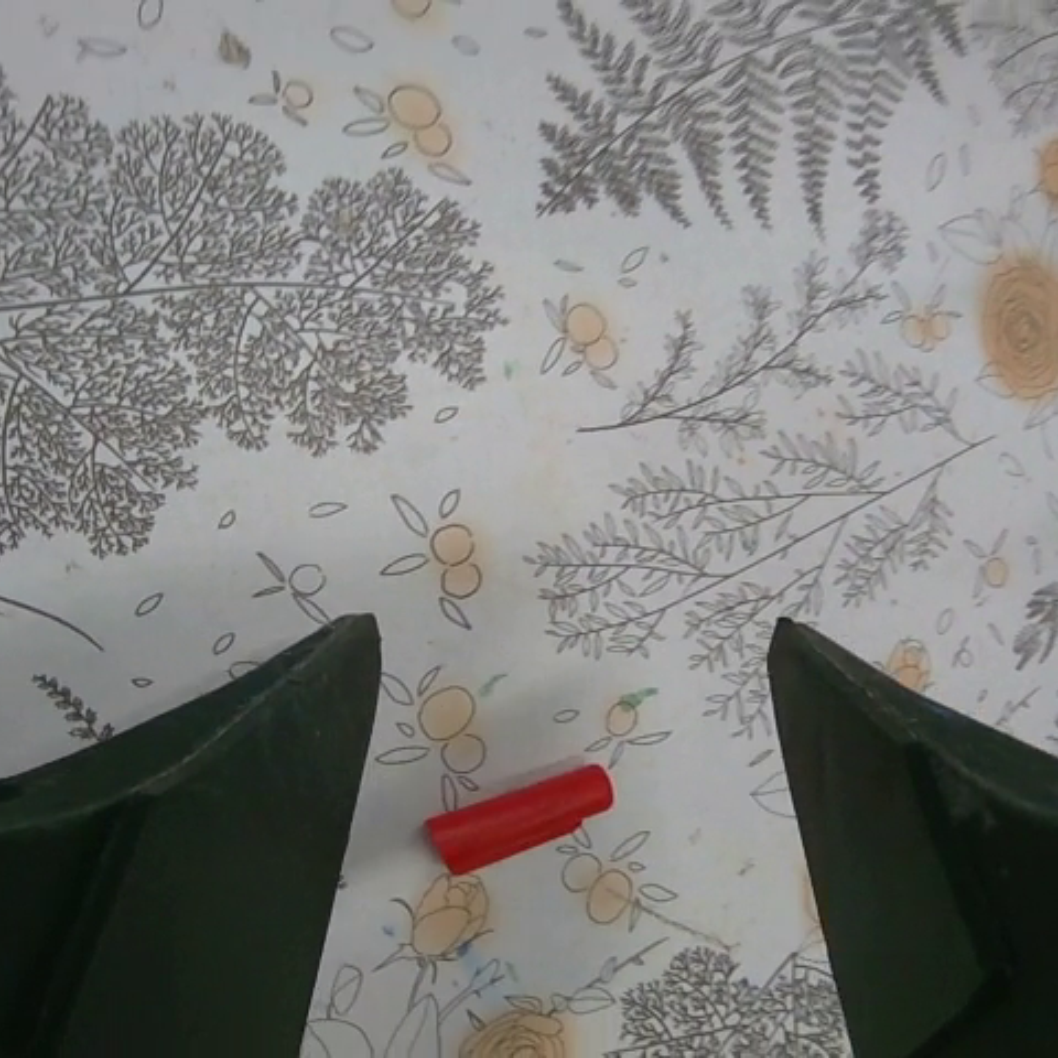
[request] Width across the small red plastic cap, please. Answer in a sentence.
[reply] In reality, the small red plastic cap is 1.3 cm wide.
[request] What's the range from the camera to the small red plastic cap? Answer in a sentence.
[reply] Seen from the camera, the small red plastic cap lies at a depth of 18.6 cm.
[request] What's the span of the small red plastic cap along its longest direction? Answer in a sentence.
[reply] In the real world, the longest dimension of the small red plastic cap is about 4.2 cm.
